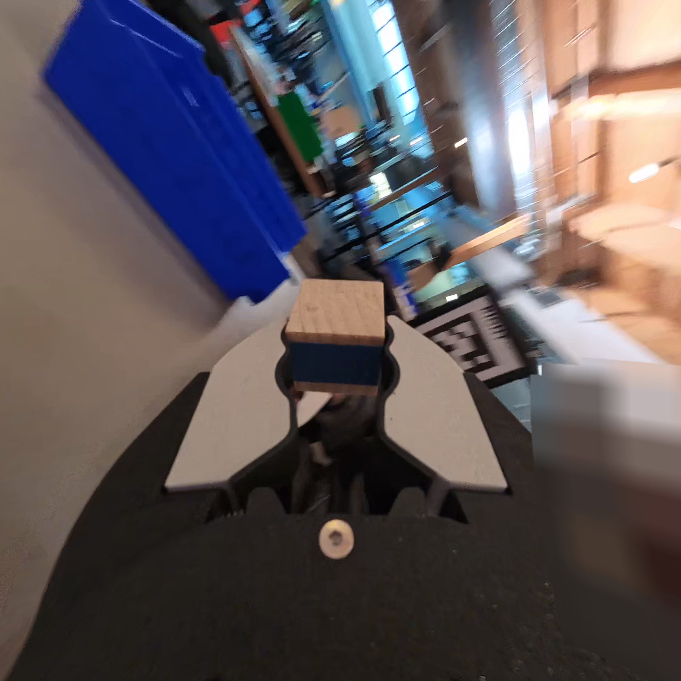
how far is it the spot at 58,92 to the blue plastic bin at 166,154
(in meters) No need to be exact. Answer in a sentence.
From the spot at 58,92 to the blue plastic bin at 166,154 it is 0.1 m.
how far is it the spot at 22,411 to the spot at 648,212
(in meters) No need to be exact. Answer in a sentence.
From the spot at 22,411 to the spot at 648,212 it is 4.6 m.
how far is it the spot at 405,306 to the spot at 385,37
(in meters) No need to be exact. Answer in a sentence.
From the spot at 405,306 to the spot at 385,37 it is 4.9 m.
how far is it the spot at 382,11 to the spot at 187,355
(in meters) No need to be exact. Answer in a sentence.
From the spot at 382,11 to the spot at 187,355 it is 6.6 m.
